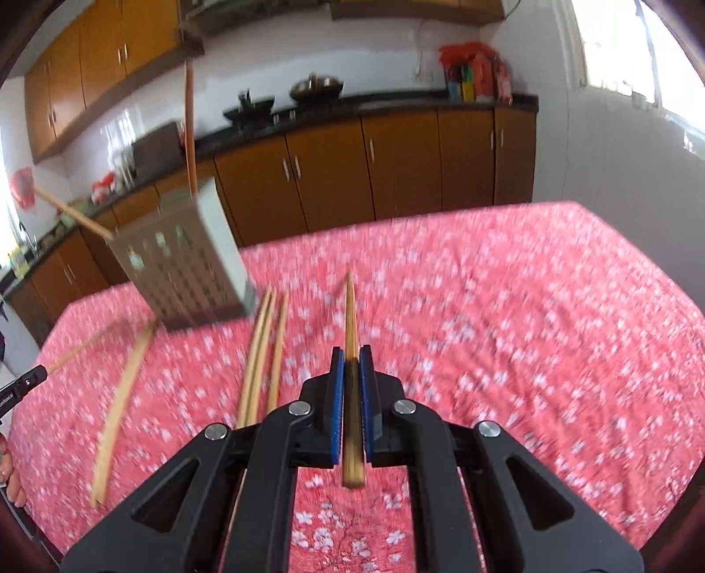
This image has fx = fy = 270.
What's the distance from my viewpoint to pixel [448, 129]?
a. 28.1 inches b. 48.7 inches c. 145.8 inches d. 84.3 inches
b
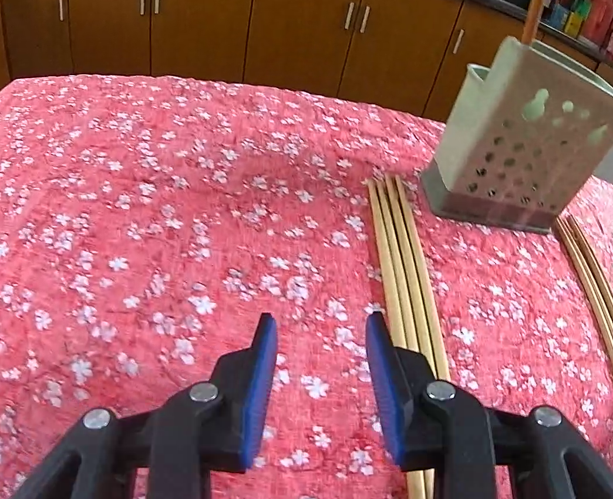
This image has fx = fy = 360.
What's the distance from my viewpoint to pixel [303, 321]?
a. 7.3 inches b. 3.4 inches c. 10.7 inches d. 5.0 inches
a
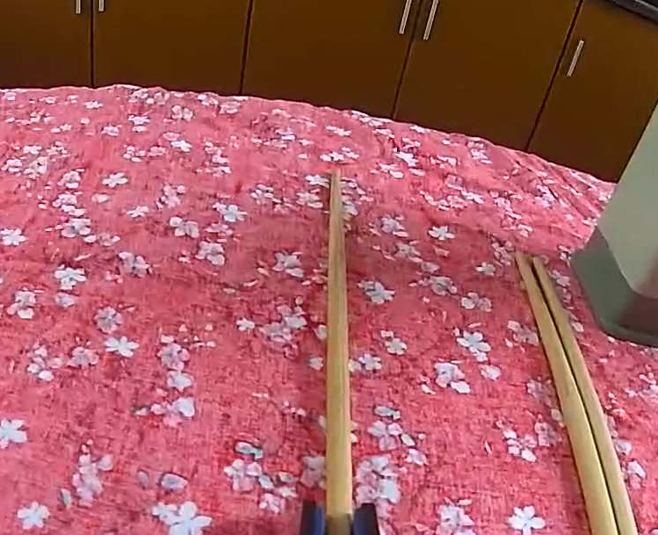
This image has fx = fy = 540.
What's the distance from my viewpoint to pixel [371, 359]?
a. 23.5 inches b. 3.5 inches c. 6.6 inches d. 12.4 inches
c
